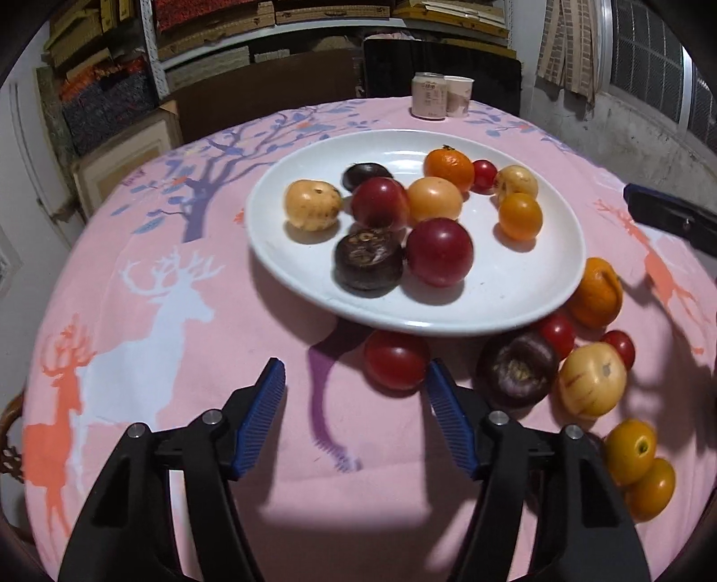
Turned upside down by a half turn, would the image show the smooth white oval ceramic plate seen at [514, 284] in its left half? yes
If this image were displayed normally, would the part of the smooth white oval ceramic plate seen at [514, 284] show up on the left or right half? right
